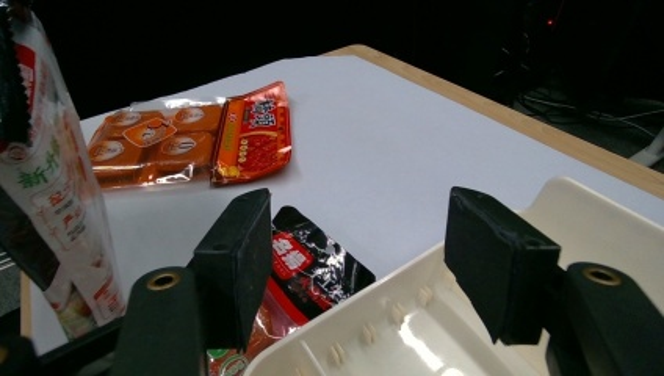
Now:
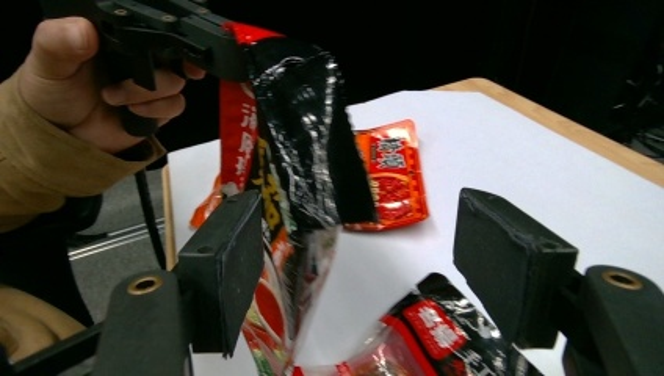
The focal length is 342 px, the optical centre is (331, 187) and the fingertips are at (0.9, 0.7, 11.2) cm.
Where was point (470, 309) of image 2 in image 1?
[319, 234]
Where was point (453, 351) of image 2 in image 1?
[300, 271]
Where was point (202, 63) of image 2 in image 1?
out of view
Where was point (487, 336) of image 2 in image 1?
[334, 254]
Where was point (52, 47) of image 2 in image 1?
out of view
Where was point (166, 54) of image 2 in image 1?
out of view
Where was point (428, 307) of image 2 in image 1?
[282, 239]
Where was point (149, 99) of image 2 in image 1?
out of view
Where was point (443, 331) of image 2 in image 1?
[294, 256]
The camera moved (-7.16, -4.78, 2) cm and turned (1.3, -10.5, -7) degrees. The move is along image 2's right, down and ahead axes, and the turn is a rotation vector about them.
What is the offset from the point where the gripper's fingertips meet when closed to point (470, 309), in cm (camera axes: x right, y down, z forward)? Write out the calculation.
Match in image 1: (319, 234)
Lens distortion: small
With the camera's turn undone = (319, 234) rotated by (-1.3, 10.5, 7) degrees = (376, 244)
Parallax in x = 376 − 470 = -94 px
Pixels from centre = 376 − 331 = 45 px
Depth = (focal length × move right − pixels from centre × move ahead) ÷ parallax = (342 × (-7.16) − 45 × 2) ÷ (-94) = (-2448.72 − 90) ÷ (-94) = -2538.72 ÷ (-94) = 27.0 cm
Right of the camera = (x − centre x) × depth ÷ focal length = (470 − 331) × 27.0 ÷ 342 = 11.0 cm
Down from the camera = (y − centre y) × depth ÷ focal length = (309 − 187) × 27.0 ÷ 342 = 9.6 cm
From the fingertips = (right, down, depth) − fingertips = (11.0, 9.6, 27.0) − (0.9, 0.7, 11.2) = (10.1, 8.9, 15.8) cm
Between the fingers? no
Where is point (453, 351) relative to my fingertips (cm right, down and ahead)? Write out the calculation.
Match in image 1: (300, 271)
Lens distortion: small
With the camera's turn undone = (300, 271) rotated by (-1.3, 10.5, 7) degrees = (352, 278)
Parallax in x = 352 − 453 = -101 px
Pixels from centre = 352 − 331 = 21 px
Depth = (focal length × move right − pixels from centre × move ahead) ÷ parallax = (342 × (-7.16) − 21 × 2) ÷ (-101) = (-2448.72 − 42) ÷ (-101) = -2490.72 ÷ (-101) = 24.7 cm
Right of the camera ≈ 8.9 cm
Down from the camera ≈ 12.0 cm
From the fingertips = (right, down, depth) − fingertips = (8.9, 12.0, 24.7) − (0.9, 0.7, 11.2) = (8.0, 11.3, 13.5) cm
Between the fingers? no
